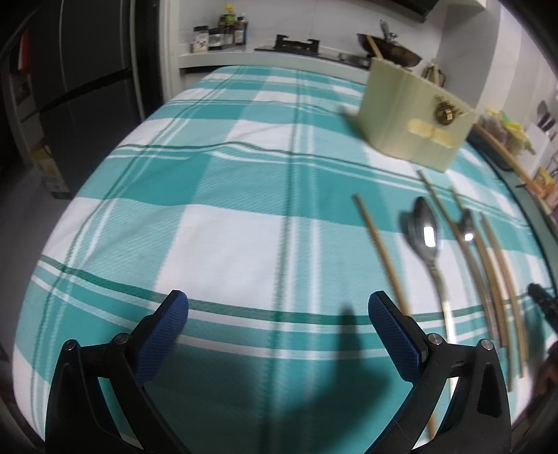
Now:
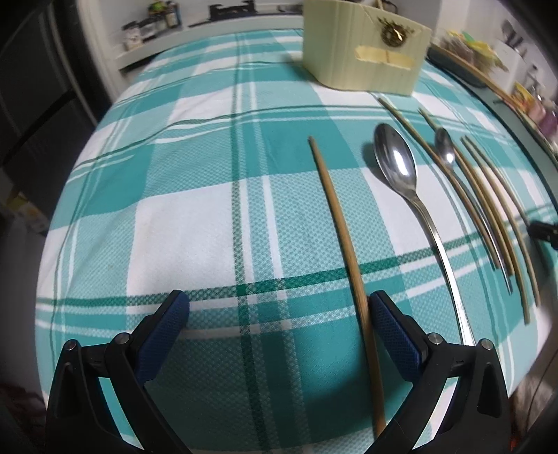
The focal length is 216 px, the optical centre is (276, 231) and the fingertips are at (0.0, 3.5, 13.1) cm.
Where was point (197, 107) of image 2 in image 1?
[257, 134]
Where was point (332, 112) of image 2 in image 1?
[377, 175]
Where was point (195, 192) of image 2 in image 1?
[247, 215]
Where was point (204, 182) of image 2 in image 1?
[258, 208]
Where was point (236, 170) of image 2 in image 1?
[289, 206]
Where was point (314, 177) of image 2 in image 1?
[356, 231]
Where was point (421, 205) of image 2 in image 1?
[438, 274]
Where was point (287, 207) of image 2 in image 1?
[330, 253]
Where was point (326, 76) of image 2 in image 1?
[377, 139]
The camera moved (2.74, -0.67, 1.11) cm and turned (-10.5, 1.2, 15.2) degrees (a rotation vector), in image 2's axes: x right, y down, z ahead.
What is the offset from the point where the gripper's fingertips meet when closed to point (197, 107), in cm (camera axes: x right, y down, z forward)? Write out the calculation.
Match in image 1: (257, 134)
Lens distortion: too large to triangulate
Depth: about 20.8 cm
Right of the camera: about -9.2 cm
Down from the camera: about -14.3 cm
Offset = (right, down, depth) - fingertips = (-9.2, -14.3, 20.8) - (0.0, 3.5, 13.1) = (-9.2, -17.8, 7.7) cm
Would closing now pinch that exact spot? no
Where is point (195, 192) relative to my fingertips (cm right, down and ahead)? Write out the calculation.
Match in image 1: (247, 215)
Lens distortion: too large to triangulate
Depth: about 14.8 cm
Right of the camera: about -6.0 cm
Down from the camera: about -2.8 cm
Offset = (right, down, depth) - fingertips = (-6.0, -2.8, 14.8) - (0.0, 3.5, 13.1) = (-6.0, -6.3, 1.7) cm
Would closing now pinch that exact spot? no
